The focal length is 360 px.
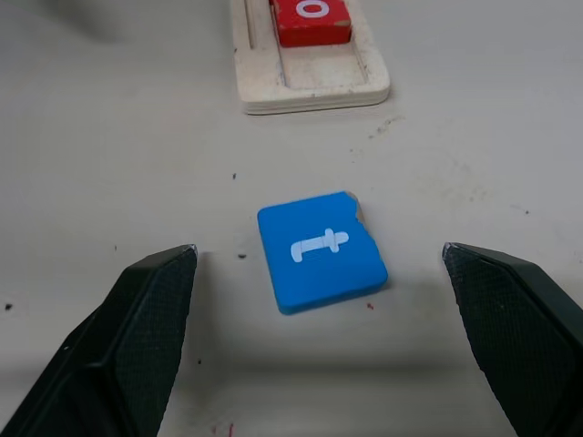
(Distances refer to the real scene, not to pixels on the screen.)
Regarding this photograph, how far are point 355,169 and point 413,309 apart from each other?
0.049m

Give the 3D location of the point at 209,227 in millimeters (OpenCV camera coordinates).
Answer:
(-24, 3, 109)

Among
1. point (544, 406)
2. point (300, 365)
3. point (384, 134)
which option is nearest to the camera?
point (544, 406)

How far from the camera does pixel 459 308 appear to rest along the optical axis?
0.096 meters

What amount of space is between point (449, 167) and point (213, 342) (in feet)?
0.306

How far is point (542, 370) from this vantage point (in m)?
0.063

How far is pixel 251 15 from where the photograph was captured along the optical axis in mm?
156

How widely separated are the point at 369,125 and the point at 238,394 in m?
0.099

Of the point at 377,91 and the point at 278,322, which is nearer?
the point at 278,322

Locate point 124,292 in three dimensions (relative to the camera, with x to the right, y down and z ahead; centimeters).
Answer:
(-3.1, 1.4, 6.8)

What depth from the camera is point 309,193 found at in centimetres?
11.7

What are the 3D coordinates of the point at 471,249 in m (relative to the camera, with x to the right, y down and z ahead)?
(0.044, 0.008, 0.086)

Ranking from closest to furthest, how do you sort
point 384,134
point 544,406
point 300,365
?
point 544,406, point 300,365, point 384,134

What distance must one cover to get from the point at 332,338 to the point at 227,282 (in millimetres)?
32

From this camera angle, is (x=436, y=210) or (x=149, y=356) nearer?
(x=149, y=356)

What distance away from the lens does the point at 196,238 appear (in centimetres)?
10.8

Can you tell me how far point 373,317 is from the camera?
98mm

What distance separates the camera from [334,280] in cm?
9.4

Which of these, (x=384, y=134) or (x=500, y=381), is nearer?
(x=500, y=381)

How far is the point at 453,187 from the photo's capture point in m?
0.118

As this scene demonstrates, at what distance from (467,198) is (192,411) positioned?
101 mm

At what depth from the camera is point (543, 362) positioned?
63mm
